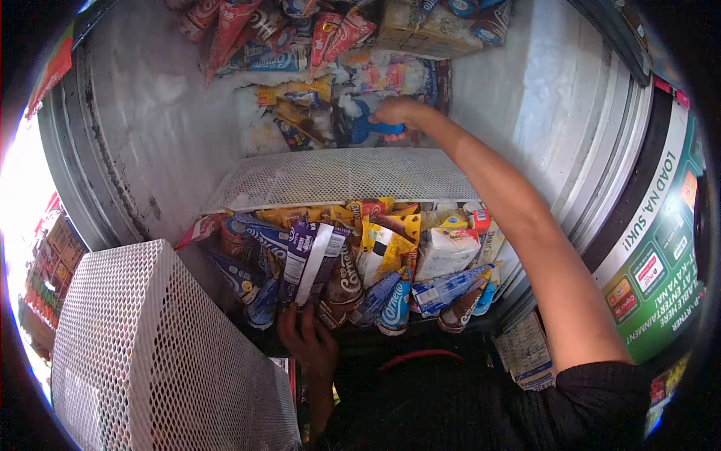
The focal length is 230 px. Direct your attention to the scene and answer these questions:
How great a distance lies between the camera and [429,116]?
0.931ft

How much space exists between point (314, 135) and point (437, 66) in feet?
1.18

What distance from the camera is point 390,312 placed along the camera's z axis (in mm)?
348

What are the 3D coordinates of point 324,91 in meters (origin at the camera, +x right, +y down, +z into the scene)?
(-0.080, -0.312, 0.454)

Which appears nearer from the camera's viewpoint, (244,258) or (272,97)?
(244,258)

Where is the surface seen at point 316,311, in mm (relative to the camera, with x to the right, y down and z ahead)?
(-67, 127, 334)

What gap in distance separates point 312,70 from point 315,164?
0.19 m

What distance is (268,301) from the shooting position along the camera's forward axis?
322 millimetres

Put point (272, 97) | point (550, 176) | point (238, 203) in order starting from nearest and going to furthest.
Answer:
point (550, 176)
point (238, 203)
point (272, 97)

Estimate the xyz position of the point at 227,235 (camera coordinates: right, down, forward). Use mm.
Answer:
(-197, 10, 303)

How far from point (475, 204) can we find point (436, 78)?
348 millimetres

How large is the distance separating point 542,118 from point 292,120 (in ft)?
1.63

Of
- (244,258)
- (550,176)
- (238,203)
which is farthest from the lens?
(244,258)

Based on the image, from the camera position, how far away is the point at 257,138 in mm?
537

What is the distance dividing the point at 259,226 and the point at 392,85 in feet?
1.58

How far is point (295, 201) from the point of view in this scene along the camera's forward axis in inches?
13.04

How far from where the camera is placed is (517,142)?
29.3 centimetres

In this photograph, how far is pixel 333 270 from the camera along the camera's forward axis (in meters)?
0.29

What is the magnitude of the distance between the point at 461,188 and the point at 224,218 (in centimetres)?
39.4

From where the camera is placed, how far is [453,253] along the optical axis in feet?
0.95

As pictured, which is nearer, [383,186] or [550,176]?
[550,176]

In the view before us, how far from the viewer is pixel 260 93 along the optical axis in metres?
0.44
